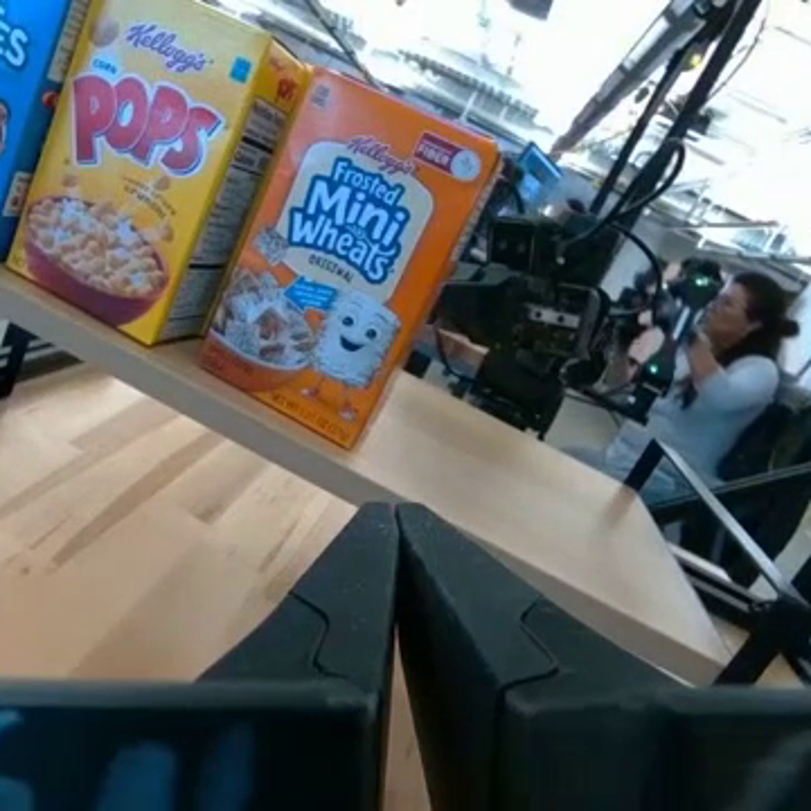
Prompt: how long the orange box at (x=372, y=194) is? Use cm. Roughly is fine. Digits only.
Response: 12

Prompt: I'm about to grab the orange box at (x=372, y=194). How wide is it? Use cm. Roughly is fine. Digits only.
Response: 7

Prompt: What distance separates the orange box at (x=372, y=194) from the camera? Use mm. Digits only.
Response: 257

